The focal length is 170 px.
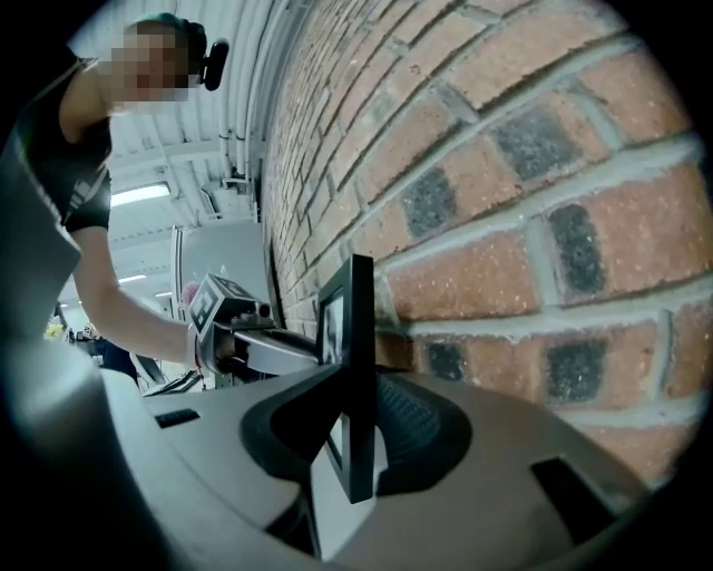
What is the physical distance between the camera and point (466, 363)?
9.5 centimetres

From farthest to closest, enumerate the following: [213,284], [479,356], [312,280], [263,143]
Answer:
[263,143] → [312,280] → [213,284] → [479,356]

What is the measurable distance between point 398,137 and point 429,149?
3.8cm

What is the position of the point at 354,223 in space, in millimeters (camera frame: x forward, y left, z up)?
(189, 0, 64)

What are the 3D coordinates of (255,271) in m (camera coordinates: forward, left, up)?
(0.897, 0.583, 0.042)

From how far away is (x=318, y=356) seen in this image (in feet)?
0.508

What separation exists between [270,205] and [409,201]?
3.776 feet

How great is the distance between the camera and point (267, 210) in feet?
3.783

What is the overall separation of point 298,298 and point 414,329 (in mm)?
462

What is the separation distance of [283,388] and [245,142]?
1963 mm

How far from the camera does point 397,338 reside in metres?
0.154

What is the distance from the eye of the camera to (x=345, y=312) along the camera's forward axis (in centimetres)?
10.7

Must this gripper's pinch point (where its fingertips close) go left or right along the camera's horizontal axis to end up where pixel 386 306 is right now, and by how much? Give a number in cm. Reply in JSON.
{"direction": "right", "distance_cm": 3.7}

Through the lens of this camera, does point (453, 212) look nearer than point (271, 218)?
Yes

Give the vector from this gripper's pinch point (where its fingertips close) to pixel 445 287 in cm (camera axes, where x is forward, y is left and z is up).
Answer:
(0.0, -6.8, 4.7)

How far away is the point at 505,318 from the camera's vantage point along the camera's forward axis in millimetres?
74

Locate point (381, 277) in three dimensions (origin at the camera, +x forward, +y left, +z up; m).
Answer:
(0.162, -0.026, 0.002)

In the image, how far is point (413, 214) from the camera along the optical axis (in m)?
0.119

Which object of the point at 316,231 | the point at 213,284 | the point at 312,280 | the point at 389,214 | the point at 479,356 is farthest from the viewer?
the point at 312,280

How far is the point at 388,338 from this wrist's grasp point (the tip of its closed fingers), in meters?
0.072

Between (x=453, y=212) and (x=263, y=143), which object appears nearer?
(x=453, y=212)

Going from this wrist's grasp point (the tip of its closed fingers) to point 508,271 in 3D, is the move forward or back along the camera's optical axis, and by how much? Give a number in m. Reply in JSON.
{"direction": "back", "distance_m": 0.036}

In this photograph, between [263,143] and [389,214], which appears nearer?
[389,214]

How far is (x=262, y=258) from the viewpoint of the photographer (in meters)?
0.932

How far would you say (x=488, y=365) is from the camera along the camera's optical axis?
0.268 feet

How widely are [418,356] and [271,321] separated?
20.6 centimetres

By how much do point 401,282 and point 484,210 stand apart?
8.3 cm
